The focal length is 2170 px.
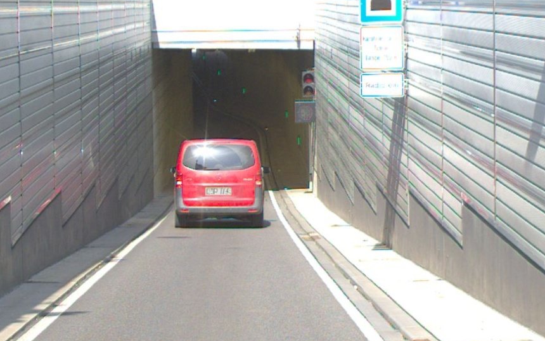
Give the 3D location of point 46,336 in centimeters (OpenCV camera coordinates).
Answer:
(-188, 137, 1805)

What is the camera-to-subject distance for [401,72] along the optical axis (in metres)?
29.7

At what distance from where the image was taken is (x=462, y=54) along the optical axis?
24975 millimetres

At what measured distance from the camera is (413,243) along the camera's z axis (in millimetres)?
32977

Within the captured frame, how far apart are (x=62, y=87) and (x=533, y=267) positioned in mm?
10362

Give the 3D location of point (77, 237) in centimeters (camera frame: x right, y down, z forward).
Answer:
(-271, 92, 3013)

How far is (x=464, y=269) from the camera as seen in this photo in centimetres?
2527

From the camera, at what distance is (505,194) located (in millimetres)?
20831

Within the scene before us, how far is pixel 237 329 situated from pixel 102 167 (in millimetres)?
16493

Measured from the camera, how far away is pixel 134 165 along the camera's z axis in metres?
44.5

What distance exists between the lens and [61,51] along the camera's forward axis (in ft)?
92.2

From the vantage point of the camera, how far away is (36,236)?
24113mm

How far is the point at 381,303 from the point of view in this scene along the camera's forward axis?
72.1 feet

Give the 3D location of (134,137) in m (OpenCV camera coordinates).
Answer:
(-2.82, -0.67, 44.26)

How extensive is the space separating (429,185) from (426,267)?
2.34 meters
